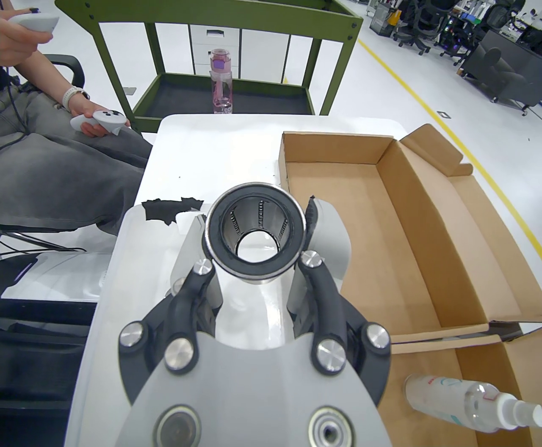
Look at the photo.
How far apart, point to point, are the point at x=211, y=97 and the point at x=75, y=262 in cm? Format: JSON
Answer:
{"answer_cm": 77.7}
Find the distance between the point at x=319, y=81 and the camera. In cm, please. Format: JSON
Answer:
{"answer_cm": 196.8}
What is the true 3D distance from the point at x=393, y=90 to the point at x=366, y=78 in cm? Format: JSON
Answer:
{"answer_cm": 32.0}
What is the Euclidean distance between the point at x=300, y=9 and the point at x=452, y=402 in cm? Format: JSON
Answer:
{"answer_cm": 69.9}
Quick one: the point at x=452, y=402 nearer the lens than the point at x=366, y=78? Format: JSON
Answer:
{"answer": true}
Depth to the point at x=211, y=97, please. In cm, please. Format: JSON
Answer:
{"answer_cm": 86.6}
